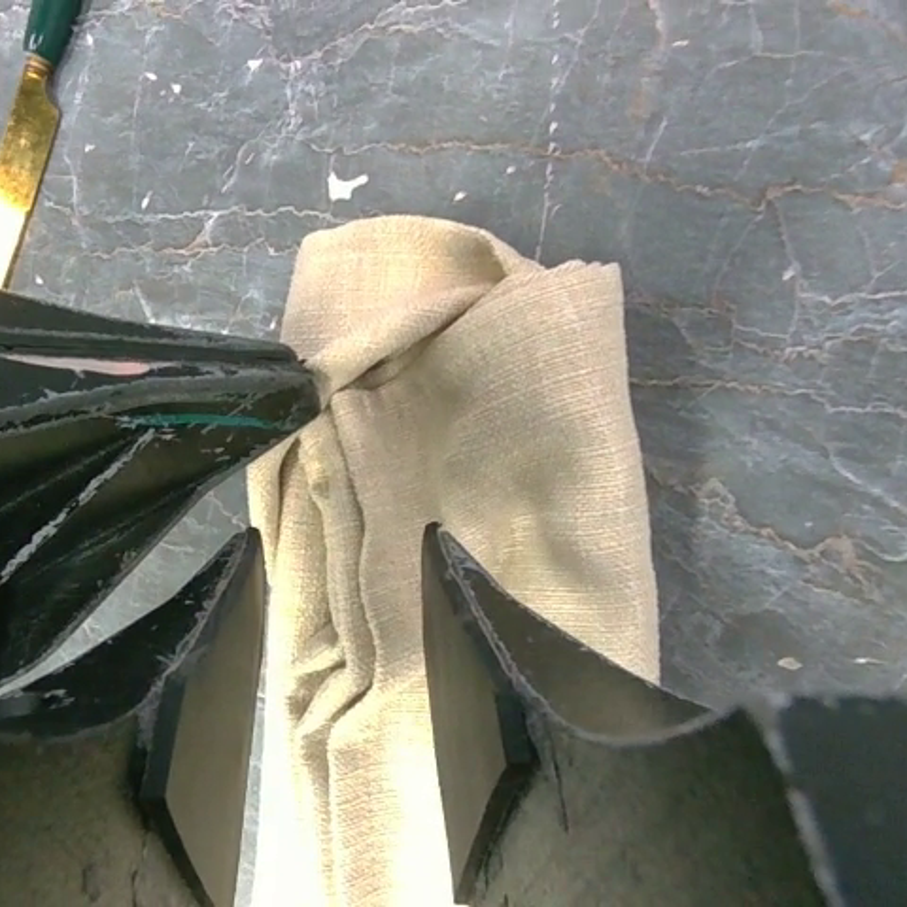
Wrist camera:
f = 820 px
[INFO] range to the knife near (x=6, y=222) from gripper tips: 0.175 metres
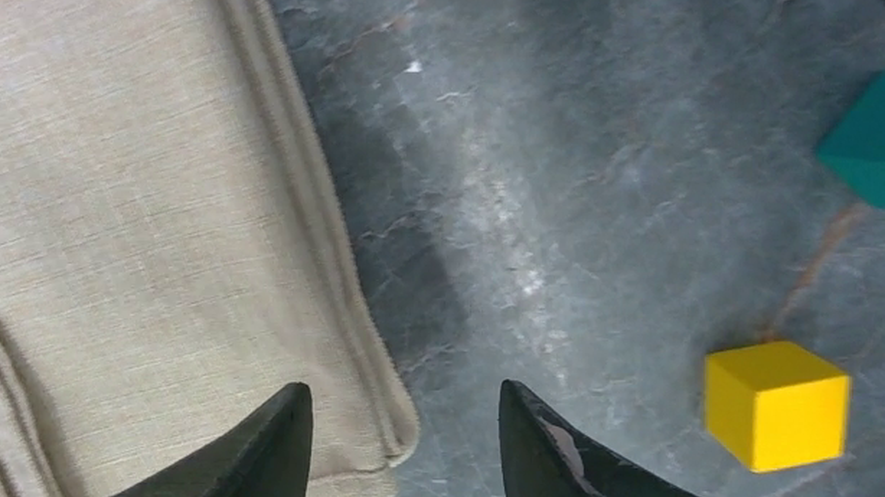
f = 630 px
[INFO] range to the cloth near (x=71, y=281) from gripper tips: 0.086 metres
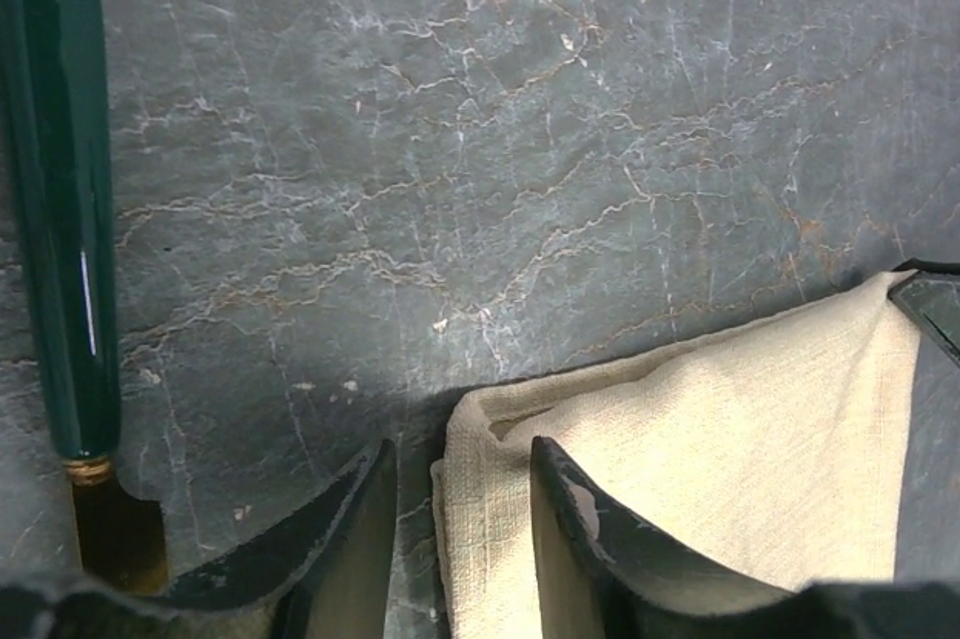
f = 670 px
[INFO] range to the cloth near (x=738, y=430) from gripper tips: 0.113 metres
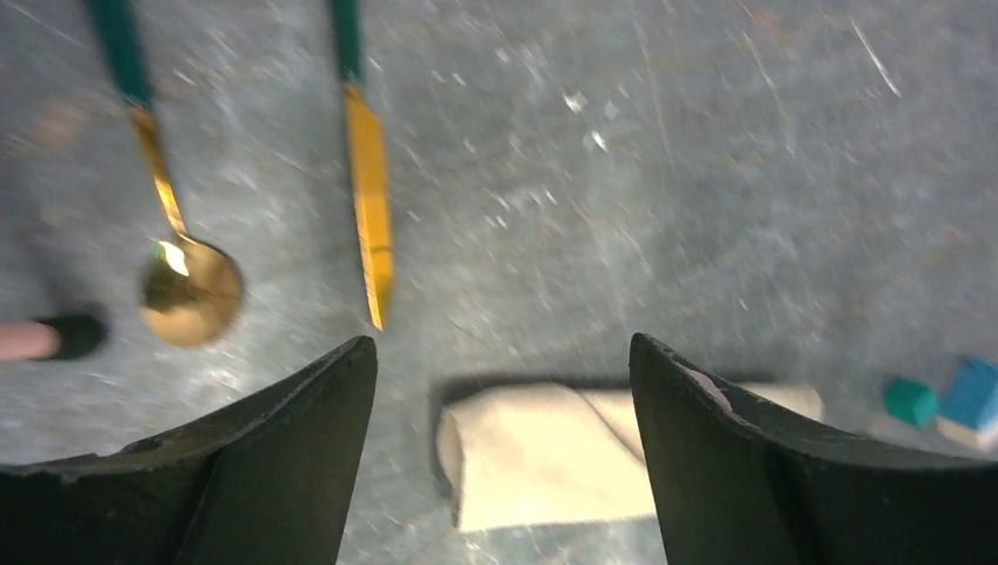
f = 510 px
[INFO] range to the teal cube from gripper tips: 0.426 metres
